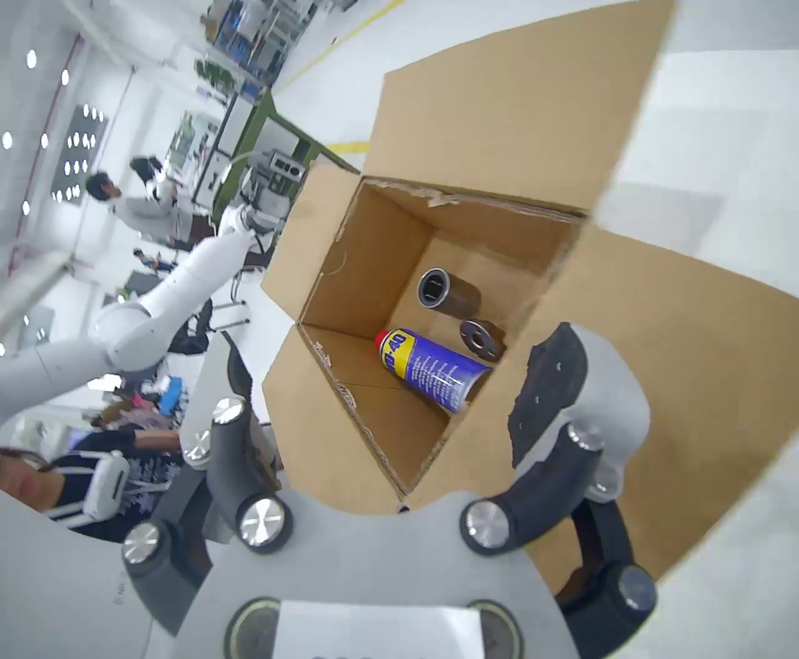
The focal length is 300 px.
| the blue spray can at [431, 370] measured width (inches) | 2.5 |
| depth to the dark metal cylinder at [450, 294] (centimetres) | 35.4 |
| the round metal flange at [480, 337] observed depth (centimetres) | 34.8 |
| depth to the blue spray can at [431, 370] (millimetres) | 346 |
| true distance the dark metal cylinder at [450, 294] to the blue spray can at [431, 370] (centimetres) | 9.3 |
